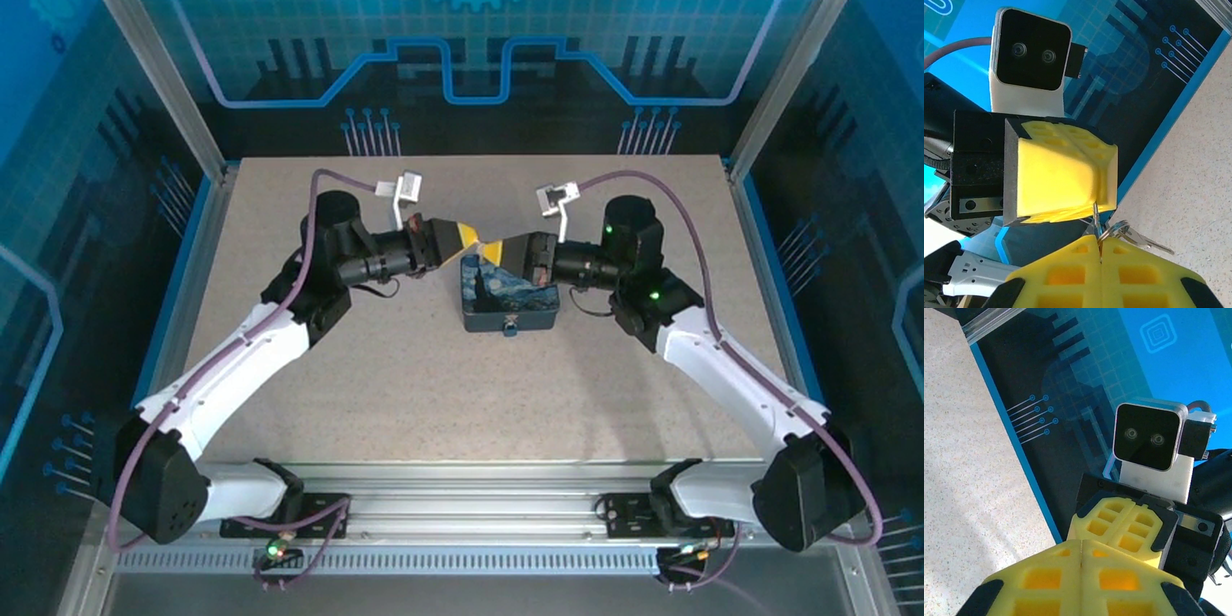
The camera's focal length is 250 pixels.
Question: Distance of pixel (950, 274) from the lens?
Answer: Roughly 16.7 inches.

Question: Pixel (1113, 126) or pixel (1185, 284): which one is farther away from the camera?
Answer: Pixel (1113, 126).

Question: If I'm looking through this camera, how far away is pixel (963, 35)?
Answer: Roughly 24.5 inches.

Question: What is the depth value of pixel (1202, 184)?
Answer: Roughly 19.3 inches.

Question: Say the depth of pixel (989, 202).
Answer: Roughly 6.4 inches.

